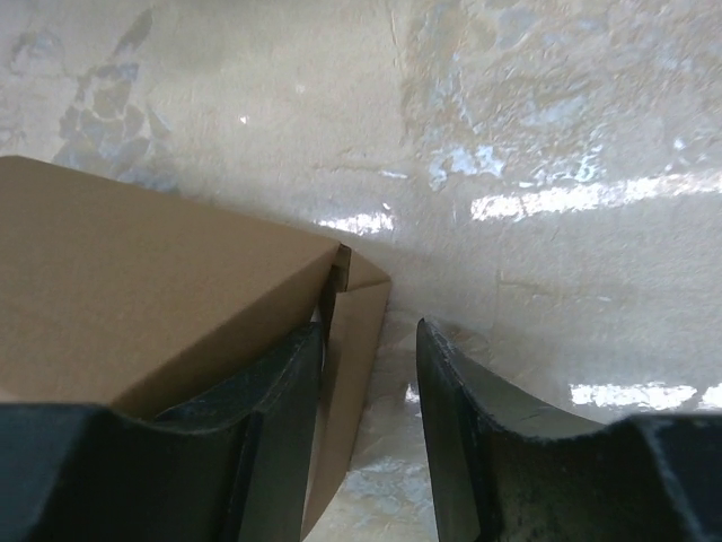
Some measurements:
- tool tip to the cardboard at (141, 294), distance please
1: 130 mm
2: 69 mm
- 2
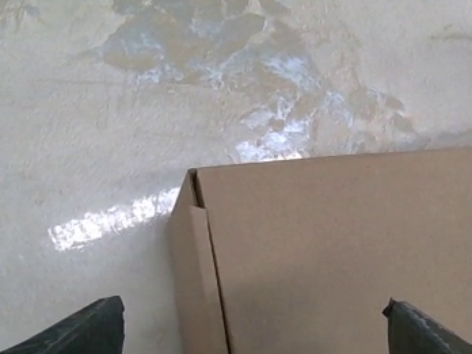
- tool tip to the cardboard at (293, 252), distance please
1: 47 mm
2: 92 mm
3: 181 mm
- 1
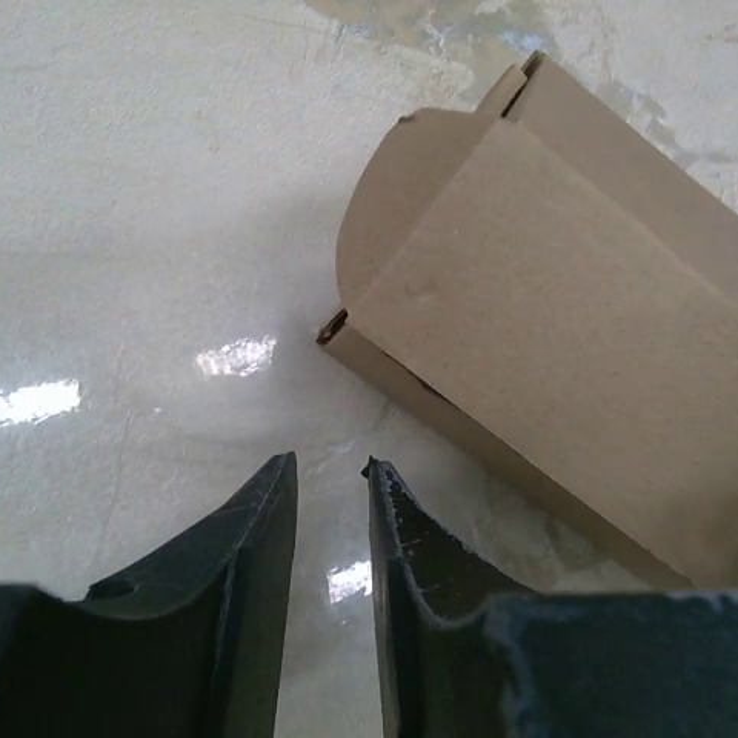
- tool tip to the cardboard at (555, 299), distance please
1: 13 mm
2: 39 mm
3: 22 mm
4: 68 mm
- 4
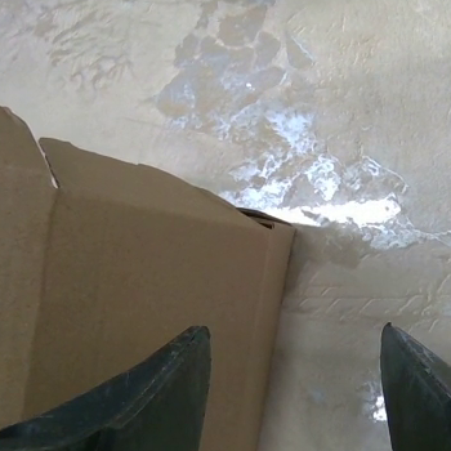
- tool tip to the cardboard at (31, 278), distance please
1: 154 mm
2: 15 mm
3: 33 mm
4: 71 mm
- 4
